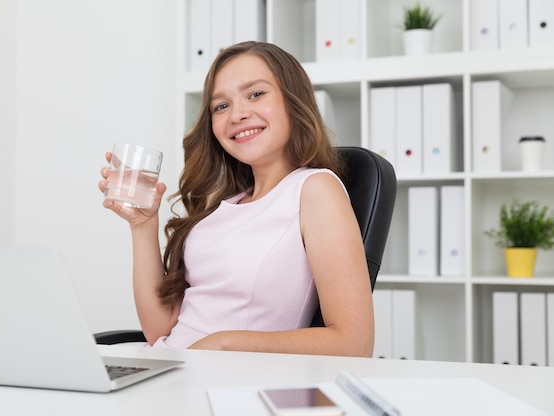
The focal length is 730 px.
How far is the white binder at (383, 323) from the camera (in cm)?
248.6
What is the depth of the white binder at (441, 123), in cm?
248.4
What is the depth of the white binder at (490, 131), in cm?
244.9
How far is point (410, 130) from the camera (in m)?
2.51
